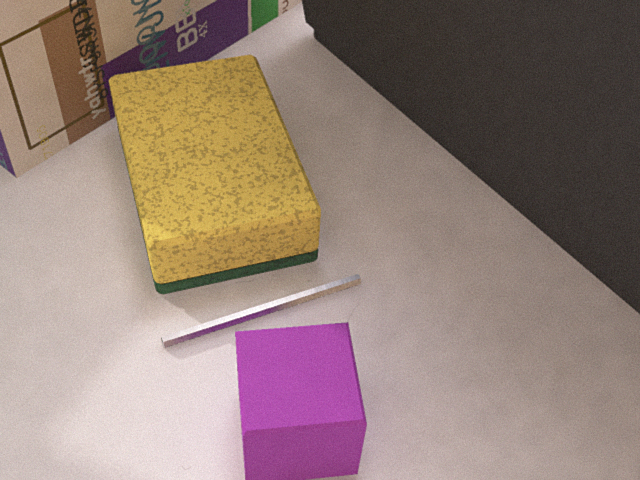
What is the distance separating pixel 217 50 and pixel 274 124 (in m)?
0.096

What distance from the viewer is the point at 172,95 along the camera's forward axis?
349 mm

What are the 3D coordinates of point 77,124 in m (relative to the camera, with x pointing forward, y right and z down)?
(0.366, -0.108, -0.052)

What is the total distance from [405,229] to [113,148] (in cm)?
13.7

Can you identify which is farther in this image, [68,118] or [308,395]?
[68,118]

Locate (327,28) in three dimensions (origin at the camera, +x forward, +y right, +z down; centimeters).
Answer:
(40.8, 0.4, -10.5)

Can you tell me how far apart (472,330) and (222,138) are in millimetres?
126

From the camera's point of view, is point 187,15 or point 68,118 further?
point 187,15

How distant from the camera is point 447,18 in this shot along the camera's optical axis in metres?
0.312

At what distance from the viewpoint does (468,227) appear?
349 mm

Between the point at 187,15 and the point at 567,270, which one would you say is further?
the point at 187,15

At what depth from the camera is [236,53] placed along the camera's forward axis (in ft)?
1.377

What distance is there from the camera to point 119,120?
0.339 meters

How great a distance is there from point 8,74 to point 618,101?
0.227 metres

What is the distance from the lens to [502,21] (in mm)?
285

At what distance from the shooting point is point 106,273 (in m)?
0.324

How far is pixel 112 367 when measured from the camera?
0.974 feet

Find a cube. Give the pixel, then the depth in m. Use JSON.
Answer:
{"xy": [299, 402], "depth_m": 0.249}
